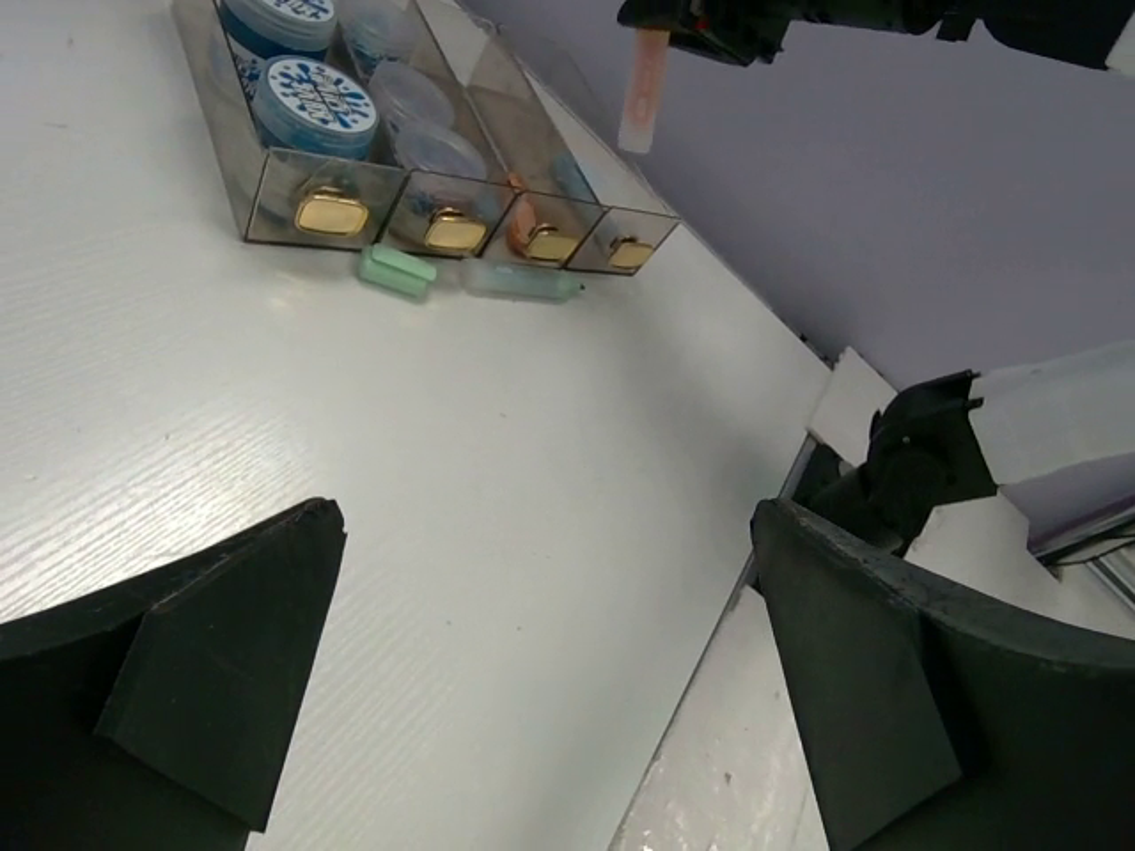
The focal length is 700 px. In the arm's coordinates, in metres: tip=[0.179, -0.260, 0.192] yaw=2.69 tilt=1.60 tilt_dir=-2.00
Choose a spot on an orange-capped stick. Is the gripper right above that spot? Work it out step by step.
Orange-capped stick: pixel (644, 93)
Going straight down, the gripper lands at: (319, 746)
Offset right in the picture: about 0.084 m
Offset up in the picture: about 0.390 m
Picture right, in the arm's axes = (cos(yaw), sin(yaw)) = (cos(2.69), sin(2.69)) = (-0.900, 0.436)
Picture up, in the arm's axes = (-sin(yaw), cos(yaw)) = (-0.436, -0.900)
Move = offset right * picture right + offset up * picture up = 0.084 * (-0.900, 0.436) + 0.390 * (-0.436, -0.900) = (-0.246, -0.314) m
Target = tip + move = (0.179, -0.260) + (-0.246, -0.314) = (-0.067, -0.574) m
Distance to move = sqrt((-0.246)^2 + (-0.314)^2) = 0.399 m
Lined up (within 0.02 m)? 0.399 >= 0.02, so no
